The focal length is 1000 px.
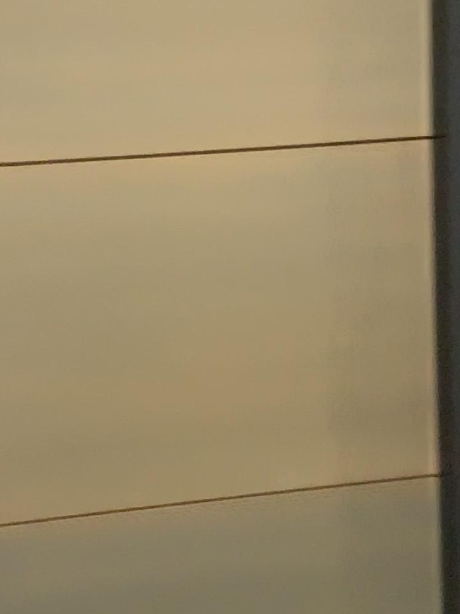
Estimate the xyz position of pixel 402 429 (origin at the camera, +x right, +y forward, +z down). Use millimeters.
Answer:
(256, 1507, 182)

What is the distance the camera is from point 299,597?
4.99 feet

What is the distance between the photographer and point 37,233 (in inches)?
53.5

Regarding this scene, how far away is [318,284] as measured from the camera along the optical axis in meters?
1.45

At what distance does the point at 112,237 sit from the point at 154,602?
0.54 meters

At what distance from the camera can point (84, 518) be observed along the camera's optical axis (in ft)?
4.72

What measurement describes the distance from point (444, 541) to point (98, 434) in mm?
540

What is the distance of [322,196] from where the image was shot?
56.1 inches

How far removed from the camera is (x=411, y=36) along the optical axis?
1.41 m

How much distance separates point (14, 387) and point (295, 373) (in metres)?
0.40

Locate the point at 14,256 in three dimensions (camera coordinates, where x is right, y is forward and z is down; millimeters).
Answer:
(-294, 1358, -69)

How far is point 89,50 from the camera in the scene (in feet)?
4.37

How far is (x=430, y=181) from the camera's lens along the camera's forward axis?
4.69ft

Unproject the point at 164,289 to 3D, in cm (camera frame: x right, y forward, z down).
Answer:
(-9, 141, -2)

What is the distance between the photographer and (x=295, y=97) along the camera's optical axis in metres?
1.40
